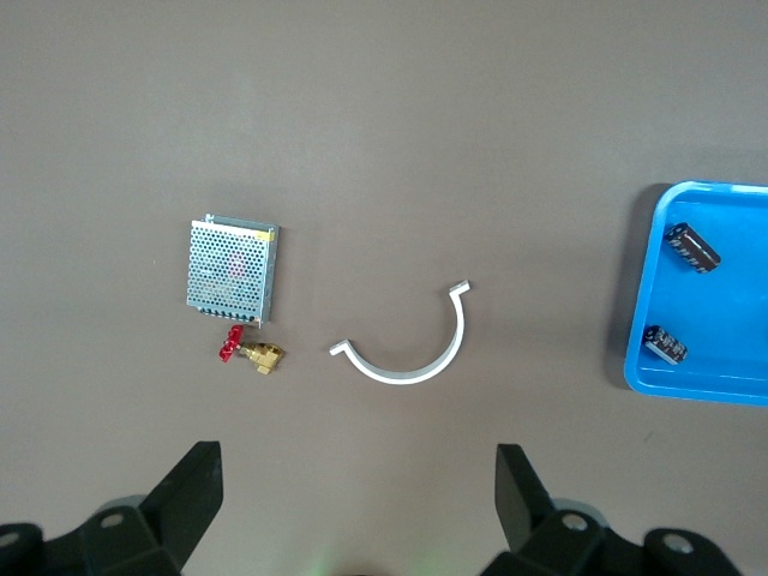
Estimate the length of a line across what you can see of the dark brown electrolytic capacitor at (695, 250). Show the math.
Physical span ≈ 6.9 cm
Edge pixels: (672, 227), (713, 269)
Span in the image = √((713 - 672)² + (269 - 227)²) = 59 px
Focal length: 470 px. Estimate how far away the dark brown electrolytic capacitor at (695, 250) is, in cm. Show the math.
Distance = focal length · physical span / span in the image = 470 · 6.9 / 59 = 55.0 cm
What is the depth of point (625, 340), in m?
0.599
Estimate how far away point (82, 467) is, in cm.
69.7
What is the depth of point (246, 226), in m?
0.589
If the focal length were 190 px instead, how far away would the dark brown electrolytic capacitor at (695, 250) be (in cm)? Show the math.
Distance = focal length · physical span / span in the image = 190 · 6.9 / 59 = 22.2 cm
